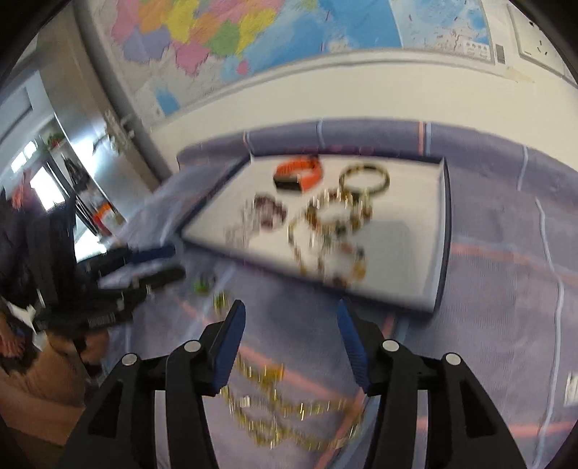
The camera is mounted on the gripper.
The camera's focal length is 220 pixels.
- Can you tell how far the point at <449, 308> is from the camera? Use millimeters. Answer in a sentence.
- Looking through the camera, the point at <449, 308> is about 130 mm away.
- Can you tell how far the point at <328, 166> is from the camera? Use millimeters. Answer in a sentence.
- Looking through the camera, the point at <328, 166> is about 280 mm away.
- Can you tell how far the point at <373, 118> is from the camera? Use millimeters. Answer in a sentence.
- Looking through the camera, the point at <373, 118> is about 279 mm away.
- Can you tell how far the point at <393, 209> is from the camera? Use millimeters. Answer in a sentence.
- Looking through the camera, the point at <393, 209> is about 207 mm away.
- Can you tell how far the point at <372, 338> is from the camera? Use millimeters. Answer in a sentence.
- Looking through the camera, the point at <372, 338> is about 81 mm away.
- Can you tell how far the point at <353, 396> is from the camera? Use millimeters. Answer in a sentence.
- Looking through the camera, the point at <353, 396> is about 118 mm away.
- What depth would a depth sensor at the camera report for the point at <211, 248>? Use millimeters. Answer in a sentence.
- Seen from the camera, the point at <211, 248> lies at a depth of 223 mm.
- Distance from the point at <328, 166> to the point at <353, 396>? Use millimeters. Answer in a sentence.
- The segment joining the point at <353, 396> and the point at <328, 166> has a length of 264 mm.
